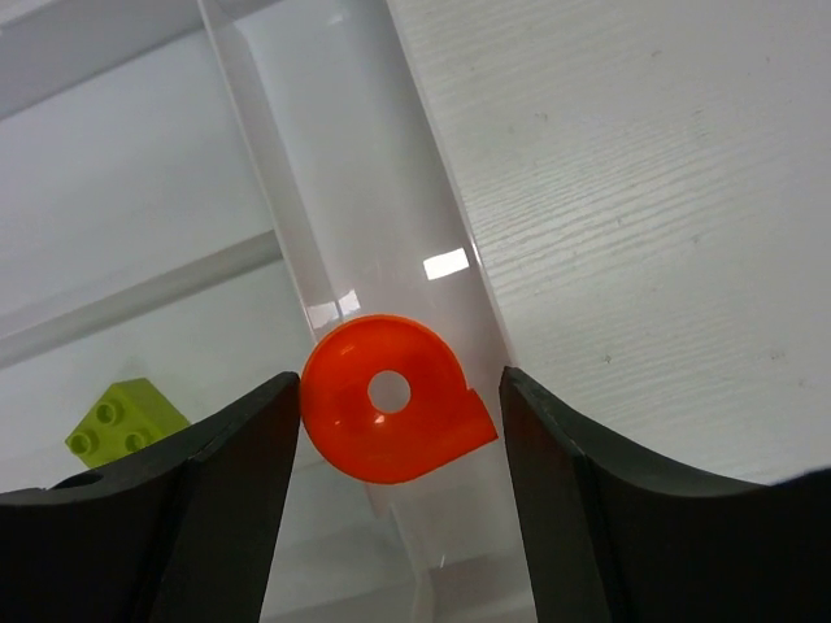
Q: If x increases rightward in the image, is the image x of the bright orange round lego at (x=373, y=444) minus the image x of the lime green brick at (x=131, y=415) positive or negative?
A: Positive
Q: Is the bright orange round lego at (x=373, y=444) the wrong answer to 'which is more to the right in this image, the bright orange round lego at (x=373, y=444) or the lime green brick at (x=131, y=415)?'
A: No
